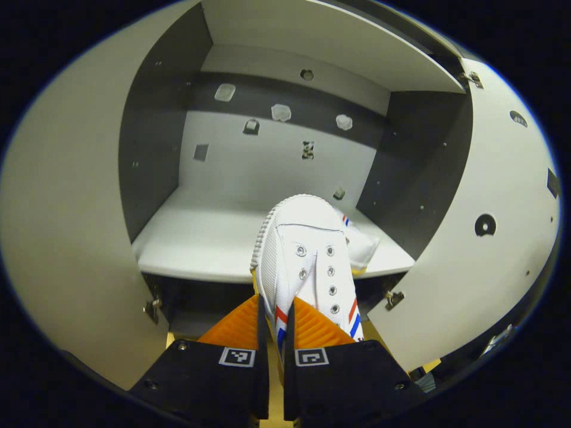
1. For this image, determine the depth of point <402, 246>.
35.6 cm
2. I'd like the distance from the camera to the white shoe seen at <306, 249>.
15.9 cm
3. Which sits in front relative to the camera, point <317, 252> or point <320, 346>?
point <320, 346>
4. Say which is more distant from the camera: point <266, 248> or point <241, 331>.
point <266, 248>
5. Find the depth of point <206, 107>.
30.2 cm
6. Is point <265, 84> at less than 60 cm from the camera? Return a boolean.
true
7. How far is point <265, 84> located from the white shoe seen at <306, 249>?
37.0 cm
